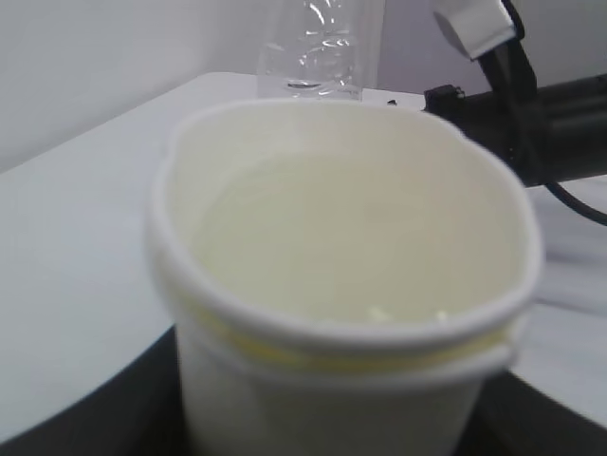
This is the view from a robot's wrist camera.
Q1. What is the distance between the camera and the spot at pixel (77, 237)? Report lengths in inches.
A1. 11.9 in

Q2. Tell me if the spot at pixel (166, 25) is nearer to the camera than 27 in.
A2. Yes

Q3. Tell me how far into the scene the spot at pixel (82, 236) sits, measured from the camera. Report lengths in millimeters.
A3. 304 mm

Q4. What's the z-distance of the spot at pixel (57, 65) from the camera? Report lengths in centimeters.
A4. 41.6 cm

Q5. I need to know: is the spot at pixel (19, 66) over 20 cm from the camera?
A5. Yes

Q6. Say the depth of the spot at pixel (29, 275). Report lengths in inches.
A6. 10.6 in

